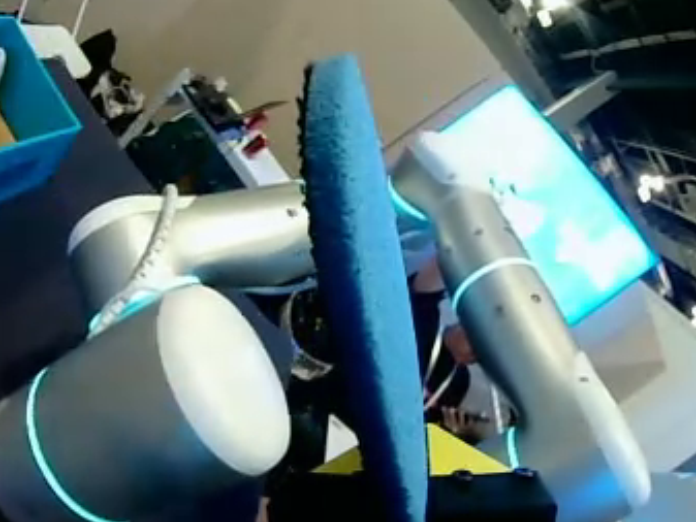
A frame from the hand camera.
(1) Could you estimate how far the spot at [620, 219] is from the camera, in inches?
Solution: 56.7
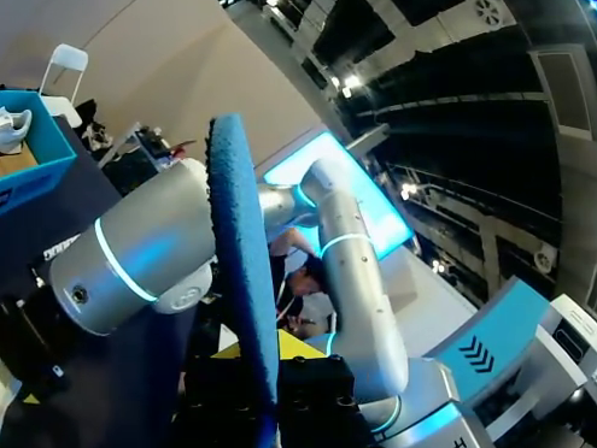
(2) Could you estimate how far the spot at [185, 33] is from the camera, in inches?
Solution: 67.7
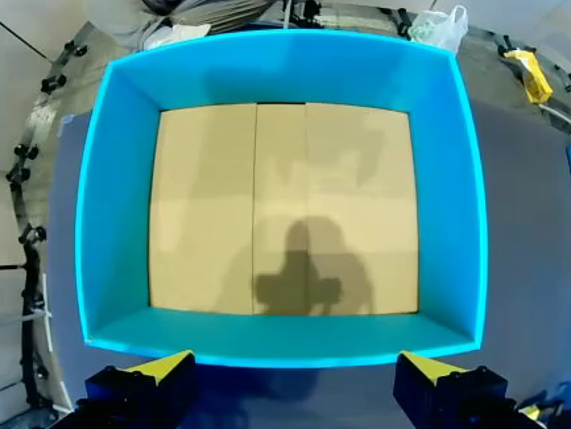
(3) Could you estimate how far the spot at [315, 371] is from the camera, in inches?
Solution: 12.5
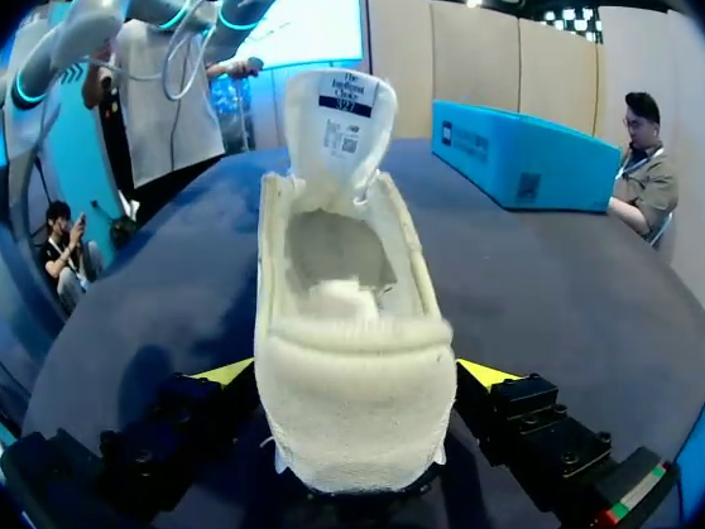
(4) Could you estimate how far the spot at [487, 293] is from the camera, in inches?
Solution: 8.5
